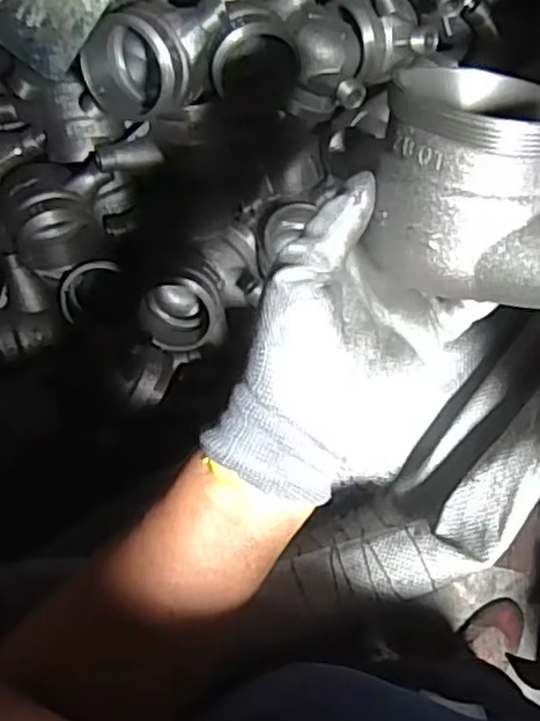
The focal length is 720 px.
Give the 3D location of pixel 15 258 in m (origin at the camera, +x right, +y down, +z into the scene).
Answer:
(-0.273, -0.109, 0.820)

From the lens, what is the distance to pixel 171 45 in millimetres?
618

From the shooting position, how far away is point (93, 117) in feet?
2.416

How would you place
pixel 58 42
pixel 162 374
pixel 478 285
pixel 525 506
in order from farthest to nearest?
pixel 162 374
pixel 58 42
pixel 525 506
pixel 478 285

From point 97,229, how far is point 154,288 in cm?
9.6

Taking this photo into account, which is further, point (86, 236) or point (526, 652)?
point (526, 652)

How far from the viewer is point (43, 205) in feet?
2.524

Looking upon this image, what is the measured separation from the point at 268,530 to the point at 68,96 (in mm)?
578

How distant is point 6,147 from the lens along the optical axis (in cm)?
80.1

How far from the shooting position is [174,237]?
0.823 metres

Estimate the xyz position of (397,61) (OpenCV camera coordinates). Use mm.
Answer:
(135, -311, 754)

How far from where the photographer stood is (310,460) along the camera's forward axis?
31.9 cm

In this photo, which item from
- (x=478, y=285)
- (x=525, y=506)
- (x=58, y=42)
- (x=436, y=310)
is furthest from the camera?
(x=58, y=42)

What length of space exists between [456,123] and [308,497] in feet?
0.556

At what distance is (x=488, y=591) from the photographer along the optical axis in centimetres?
127.8

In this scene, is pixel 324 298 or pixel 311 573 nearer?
pixel 324 298

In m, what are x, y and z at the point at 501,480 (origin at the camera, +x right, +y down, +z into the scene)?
(0.144, 0.075, 0.429)

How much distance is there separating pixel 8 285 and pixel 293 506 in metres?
0.603

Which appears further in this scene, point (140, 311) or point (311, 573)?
point (140, 311)

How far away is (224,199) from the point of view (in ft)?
2.790

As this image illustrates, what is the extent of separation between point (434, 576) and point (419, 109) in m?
0.271

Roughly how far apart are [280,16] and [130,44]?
0.460ft

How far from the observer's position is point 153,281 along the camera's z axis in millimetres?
798
